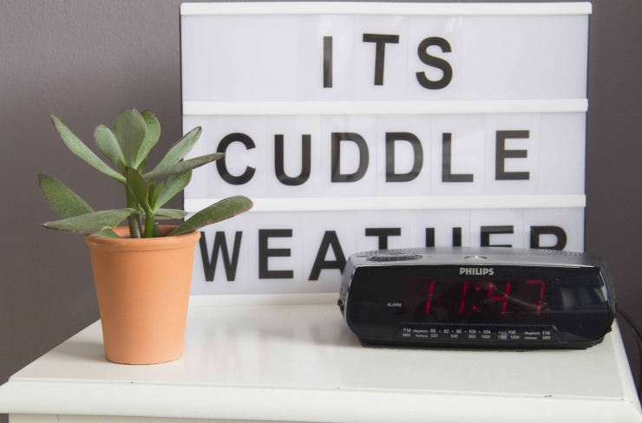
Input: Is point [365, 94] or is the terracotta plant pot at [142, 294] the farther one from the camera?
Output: point [365, 94]
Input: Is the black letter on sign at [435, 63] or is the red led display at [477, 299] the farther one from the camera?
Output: the black letter on sign
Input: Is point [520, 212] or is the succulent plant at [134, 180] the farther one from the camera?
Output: point [520, 212]
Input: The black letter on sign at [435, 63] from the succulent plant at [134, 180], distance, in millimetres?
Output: 281 mm
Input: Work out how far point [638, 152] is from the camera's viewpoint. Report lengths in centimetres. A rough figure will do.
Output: 70 cm
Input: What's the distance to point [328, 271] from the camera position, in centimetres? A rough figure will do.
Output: 65 cm
